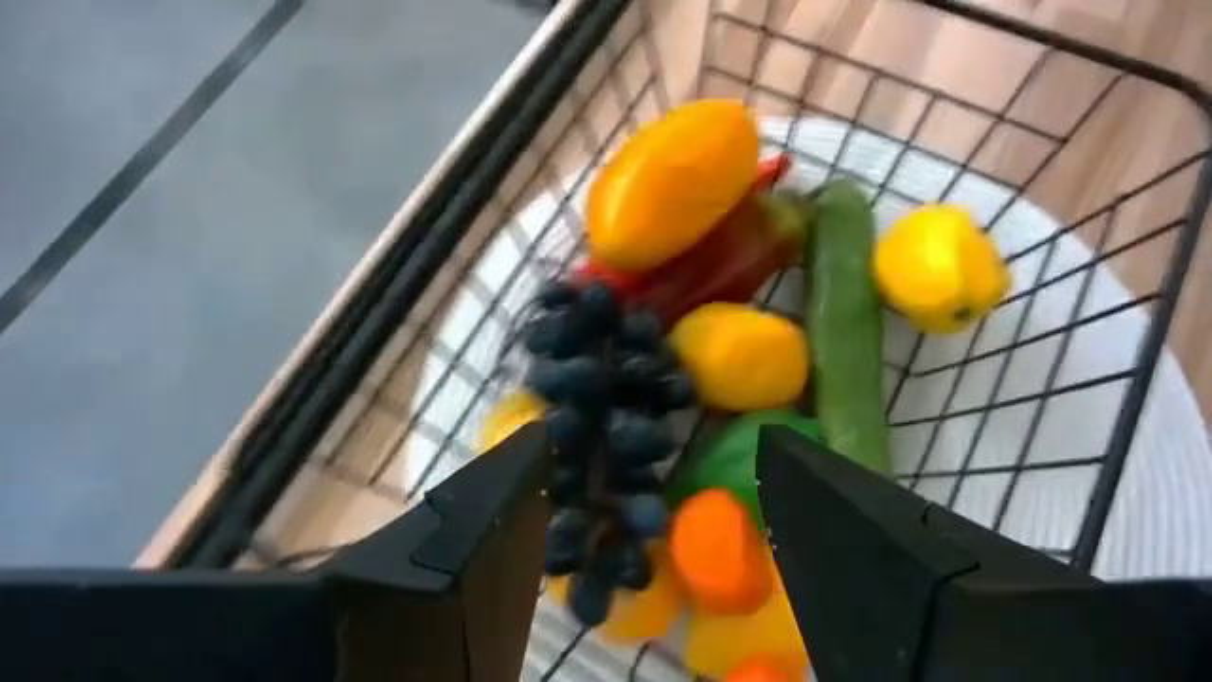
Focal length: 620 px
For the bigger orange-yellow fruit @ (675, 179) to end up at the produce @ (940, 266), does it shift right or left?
right

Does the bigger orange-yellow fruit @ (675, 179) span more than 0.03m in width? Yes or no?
yes

